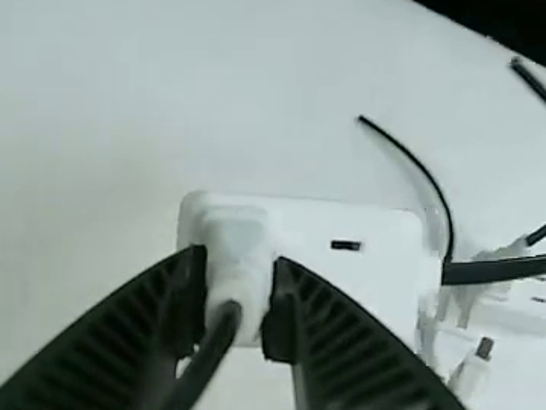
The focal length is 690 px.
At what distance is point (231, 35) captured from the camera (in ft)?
1.459

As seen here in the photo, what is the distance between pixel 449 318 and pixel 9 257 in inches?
8.87

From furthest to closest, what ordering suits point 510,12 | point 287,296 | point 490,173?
point 510,12
point 490,173
point 287,296

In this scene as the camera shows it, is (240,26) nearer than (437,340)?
No

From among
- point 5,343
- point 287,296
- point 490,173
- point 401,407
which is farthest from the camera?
point 490,173

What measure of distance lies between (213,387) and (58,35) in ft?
0.805

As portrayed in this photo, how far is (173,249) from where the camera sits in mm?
358

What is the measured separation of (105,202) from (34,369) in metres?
0.280

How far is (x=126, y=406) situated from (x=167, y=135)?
31.3 cm

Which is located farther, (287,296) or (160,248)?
(160,248)

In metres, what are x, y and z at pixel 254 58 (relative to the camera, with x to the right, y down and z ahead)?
(-0.012, -0.094, 0.436)

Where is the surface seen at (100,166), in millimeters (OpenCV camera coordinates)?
(-96, -22, 382)

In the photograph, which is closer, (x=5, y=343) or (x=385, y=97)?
(x=5, y=343)

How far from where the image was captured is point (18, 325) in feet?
1.084

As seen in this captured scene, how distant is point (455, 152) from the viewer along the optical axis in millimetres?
412

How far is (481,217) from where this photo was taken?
389mm

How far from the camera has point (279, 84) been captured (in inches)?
16.77

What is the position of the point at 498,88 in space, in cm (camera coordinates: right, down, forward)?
(14.3, -7.4, 44.3)

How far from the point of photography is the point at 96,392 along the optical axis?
95 mm

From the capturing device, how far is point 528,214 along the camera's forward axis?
1.292 feet

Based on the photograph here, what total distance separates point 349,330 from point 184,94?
12.69 inches

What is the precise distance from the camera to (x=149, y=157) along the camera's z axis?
0.388m

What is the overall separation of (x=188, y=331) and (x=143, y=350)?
0.68 inches
